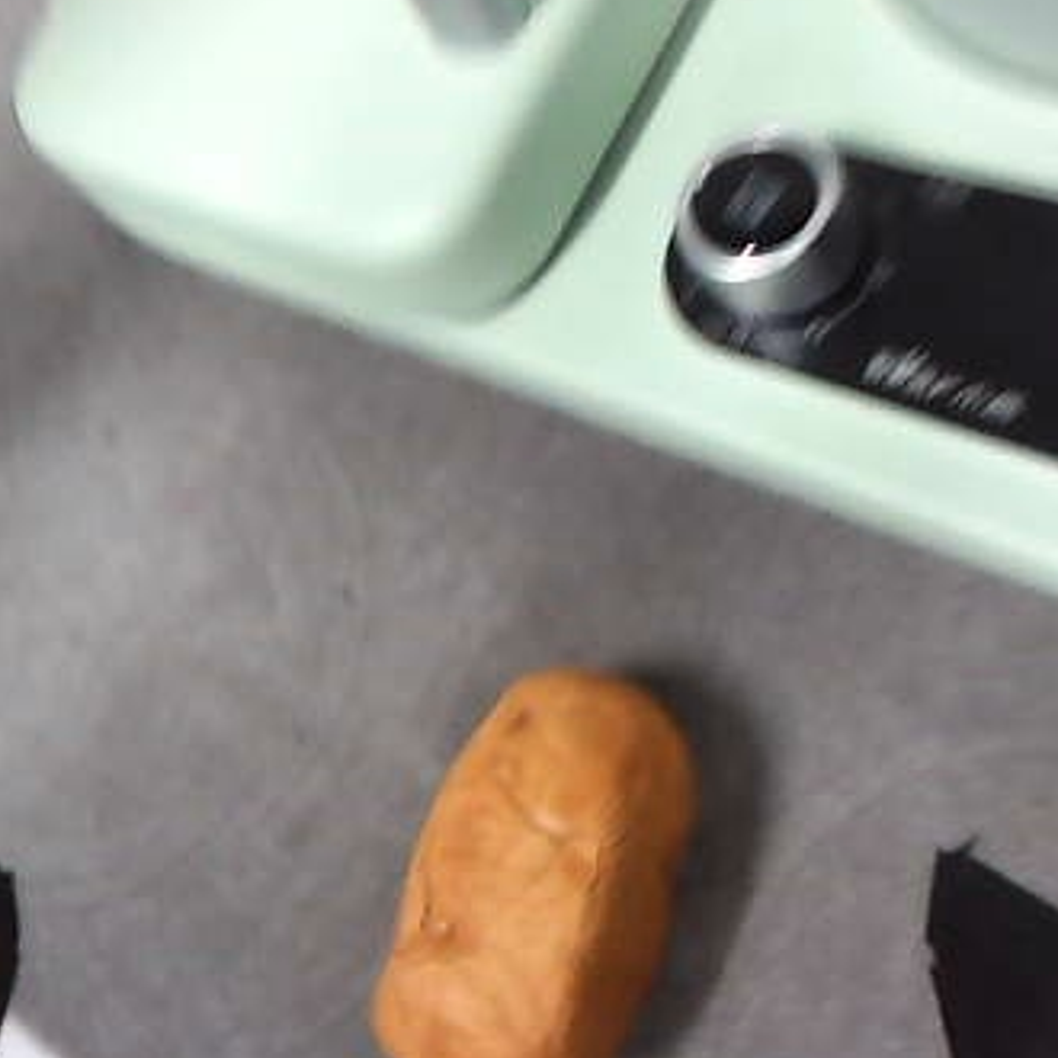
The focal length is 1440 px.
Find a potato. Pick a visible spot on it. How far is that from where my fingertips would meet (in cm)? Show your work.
Where the fingertips would meet: pixel (483, 906), depth ≈ 12.3 cm
Potato: pixel (540, 889), depth ≈ 28.5 cm
Ahead = object depth - fingertip depth = 28.5 - 12.3 = 16.2 cm
Right of the fingertips ≈ 1.3 cm
Down from the fingertips ≈ 3.6 cm
Straight-line distance = √(ahead² + right² + down²) = √(16.2² + 1.3² + 3.6²) = 16.6 cm
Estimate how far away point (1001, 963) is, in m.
0.10
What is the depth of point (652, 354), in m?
0.30
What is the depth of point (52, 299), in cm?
47.9
